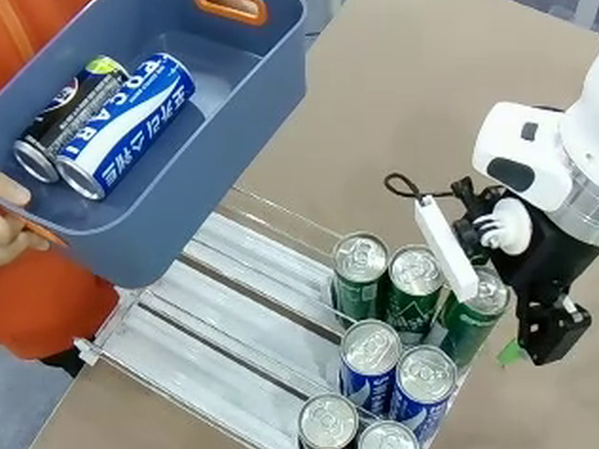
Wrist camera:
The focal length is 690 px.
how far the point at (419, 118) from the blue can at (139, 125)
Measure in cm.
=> About 43.9 centimetres
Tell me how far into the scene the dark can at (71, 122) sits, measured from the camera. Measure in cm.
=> About 54.3 centimetres
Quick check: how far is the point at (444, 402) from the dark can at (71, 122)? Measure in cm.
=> About 38.9 centimetres
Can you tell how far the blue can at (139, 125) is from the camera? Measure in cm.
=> About 55.6 centimetres
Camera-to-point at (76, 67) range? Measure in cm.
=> About 58.6 centimetres
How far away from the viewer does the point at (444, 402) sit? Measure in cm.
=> About 54.7 centimetres
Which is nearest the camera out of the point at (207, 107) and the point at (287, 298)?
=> The point at (207, 107)
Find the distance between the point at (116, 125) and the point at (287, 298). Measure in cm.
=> About 29.5 centimetres
